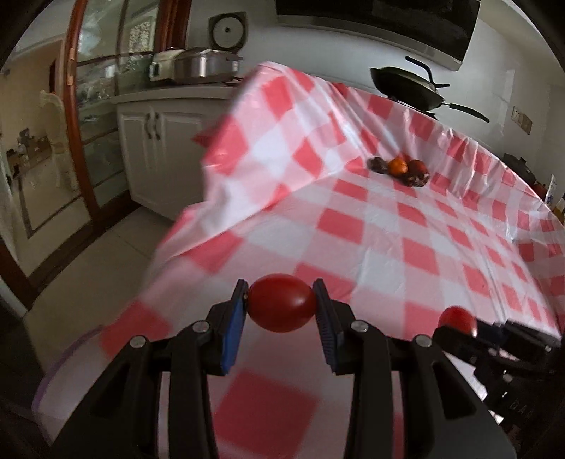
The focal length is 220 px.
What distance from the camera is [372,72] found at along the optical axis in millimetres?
581

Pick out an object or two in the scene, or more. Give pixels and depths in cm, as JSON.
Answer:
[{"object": "red-and-white checked plastic tablecloth", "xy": [388, 226], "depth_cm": 28.0}, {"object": "glossy red oval tomato", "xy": [281, 302], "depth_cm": 10.4}]

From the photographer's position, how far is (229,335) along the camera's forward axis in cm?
7.8

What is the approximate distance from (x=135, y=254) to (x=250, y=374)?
118.7 centimetres

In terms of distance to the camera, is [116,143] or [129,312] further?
[116,143]

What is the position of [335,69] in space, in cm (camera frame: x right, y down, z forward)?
(26.4, -80.7, 83.0)

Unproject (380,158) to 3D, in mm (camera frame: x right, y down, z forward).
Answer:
(222, -170, 441)

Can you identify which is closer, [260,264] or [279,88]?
[260,264]

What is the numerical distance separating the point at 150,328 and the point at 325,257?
0.172 meters

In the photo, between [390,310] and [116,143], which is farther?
[116,143]

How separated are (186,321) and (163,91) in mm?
877

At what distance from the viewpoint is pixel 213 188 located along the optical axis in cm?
19.6

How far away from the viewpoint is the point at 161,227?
1191mm

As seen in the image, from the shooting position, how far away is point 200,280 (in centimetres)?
17.3

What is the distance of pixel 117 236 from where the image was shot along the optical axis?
1.074 metres

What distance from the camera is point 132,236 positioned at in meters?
1.097

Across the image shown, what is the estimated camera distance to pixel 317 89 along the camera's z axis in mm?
321

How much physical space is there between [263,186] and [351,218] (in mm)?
122
